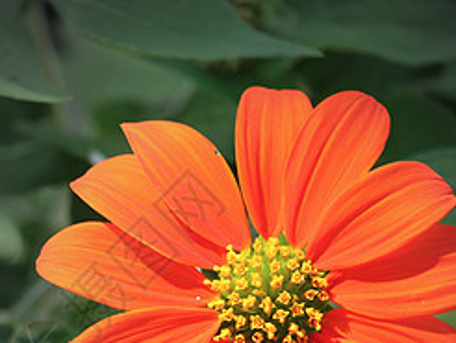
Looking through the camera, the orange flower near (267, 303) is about 0.234 m away.
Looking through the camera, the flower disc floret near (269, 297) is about 0.236 m away.
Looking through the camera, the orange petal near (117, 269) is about 0.223 m away.
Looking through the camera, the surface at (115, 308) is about 0.227 m away.
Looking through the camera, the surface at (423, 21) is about 0.281 m away.
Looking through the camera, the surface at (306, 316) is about 0.237 m away.
